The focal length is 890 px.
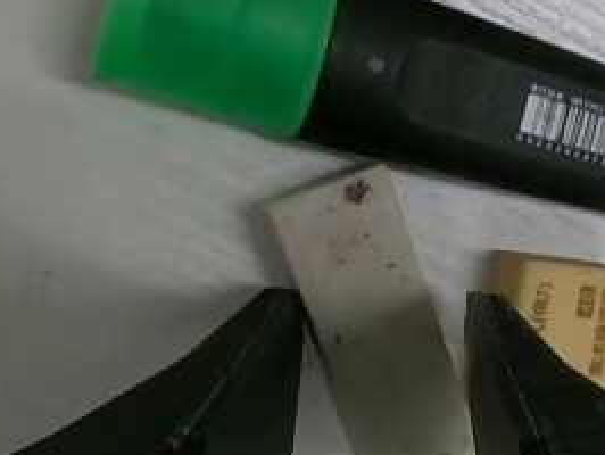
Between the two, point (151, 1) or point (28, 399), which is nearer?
point (151, 1)

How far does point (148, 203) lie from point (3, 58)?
3.1 cm

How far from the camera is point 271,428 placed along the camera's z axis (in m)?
0.124

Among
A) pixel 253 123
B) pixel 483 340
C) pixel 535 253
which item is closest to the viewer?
pixel 483 340

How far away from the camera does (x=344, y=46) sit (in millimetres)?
134

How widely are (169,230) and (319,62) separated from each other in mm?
38

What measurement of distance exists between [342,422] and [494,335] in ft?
0.137

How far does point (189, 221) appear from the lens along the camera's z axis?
150 millimetres

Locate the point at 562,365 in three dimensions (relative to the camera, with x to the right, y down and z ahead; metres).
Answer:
(0.031, 0.016, 0.103)

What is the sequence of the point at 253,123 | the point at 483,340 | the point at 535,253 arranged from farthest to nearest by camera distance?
the point at 535,253 → the point at 253,123 → the point at 483,340

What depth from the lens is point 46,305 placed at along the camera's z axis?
0.148m

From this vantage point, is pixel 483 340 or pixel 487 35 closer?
pixel 483 340

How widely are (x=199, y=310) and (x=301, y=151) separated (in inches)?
1.24

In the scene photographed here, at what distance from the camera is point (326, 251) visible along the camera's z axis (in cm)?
14.3

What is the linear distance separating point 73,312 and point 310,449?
4.7 cm

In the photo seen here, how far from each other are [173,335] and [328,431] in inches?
1.26

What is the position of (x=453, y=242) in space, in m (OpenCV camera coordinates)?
(0.027, 0.003, 0.158)

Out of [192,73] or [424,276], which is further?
[424,276]

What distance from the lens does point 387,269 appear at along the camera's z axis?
144mm

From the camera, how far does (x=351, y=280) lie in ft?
0.472

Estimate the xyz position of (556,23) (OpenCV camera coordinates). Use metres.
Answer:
(0.046, -0.037, 0.155)

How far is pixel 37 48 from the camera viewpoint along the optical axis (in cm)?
14.2

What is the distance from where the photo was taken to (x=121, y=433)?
0.089 meters
